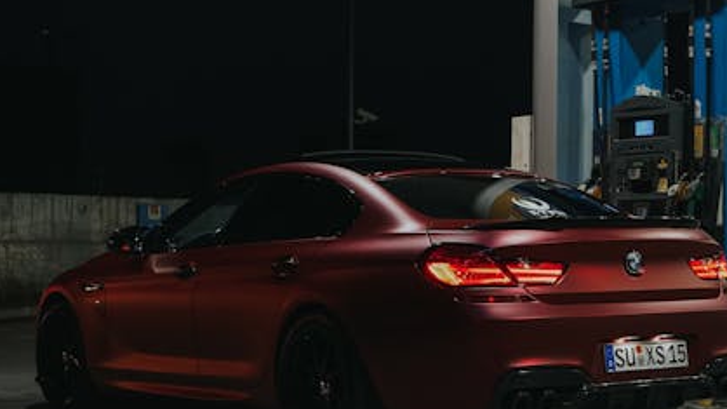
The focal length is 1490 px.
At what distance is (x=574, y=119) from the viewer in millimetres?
11602

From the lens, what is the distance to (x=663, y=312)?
6647 millimetres

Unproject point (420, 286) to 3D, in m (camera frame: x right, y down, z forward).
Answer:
(0.24, 0.35, 6.42)

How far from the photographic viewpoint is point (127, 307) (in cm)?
850

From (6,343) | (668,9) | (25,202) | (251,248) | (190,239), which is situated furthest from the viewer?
(25,202)

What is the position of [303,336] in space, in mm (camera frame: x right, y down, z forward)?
(-281, 621, 7027)

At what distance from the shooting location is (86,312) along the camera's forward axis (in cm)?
889

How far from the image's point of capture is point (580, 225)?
6.60 m

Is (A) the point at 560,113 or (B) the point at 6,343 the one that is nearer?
(A) the point at 560,113

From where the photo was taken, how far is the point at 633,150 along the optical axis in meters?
10.6

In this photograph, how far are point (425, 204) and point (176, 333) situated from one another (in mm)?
1801

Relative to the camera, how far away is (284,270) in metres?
7.19

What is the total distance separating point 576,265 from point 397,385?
0.94 metres

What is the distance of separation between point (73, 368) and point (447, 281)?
11.4 feet

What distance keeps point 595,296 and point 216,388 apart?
222cm

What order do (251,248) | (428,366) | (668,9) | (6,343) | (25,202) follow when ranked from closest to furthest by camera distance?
1. (428,366)
2. (251,248)
3. (668,9)
4. (6,343)
5. (25,202)

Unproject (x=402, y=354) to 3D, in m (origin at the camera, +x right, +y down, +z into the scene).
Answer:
(0.17, 0.65, 6.46)

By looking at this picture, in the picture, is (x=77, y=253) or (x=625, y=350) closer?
(x=625, y=350)

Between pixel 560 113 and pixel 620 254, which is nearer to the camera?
pixel 620 254

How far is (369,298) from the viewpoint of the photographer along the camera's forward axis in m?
6.62

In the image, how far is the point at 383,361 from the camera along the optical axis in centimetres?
654

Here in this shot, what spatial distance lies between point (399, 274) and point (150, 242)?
241cm

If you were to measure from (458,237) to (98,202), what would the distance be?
17.3 m
